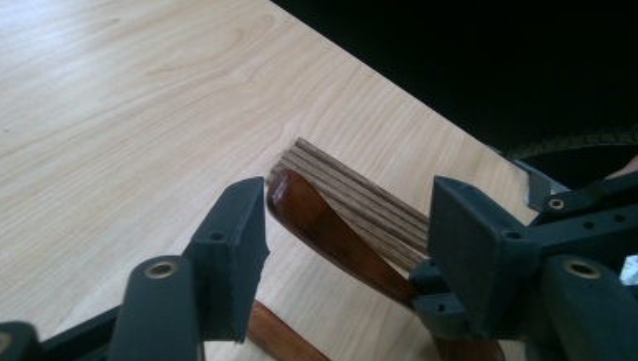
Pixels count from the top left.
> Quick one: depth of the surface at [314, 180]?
~23.2 centimeters
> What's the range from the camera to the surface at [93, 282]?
~16.3 centimeters
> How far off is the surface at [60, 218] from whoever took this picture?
~17.4 centimeters
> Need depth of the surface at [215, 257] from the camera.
~7.2 centimeters
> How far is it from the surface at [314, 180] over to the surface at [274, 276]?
~6.8 centimeters
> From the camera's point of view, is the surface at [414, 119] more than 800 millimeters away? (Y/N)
N
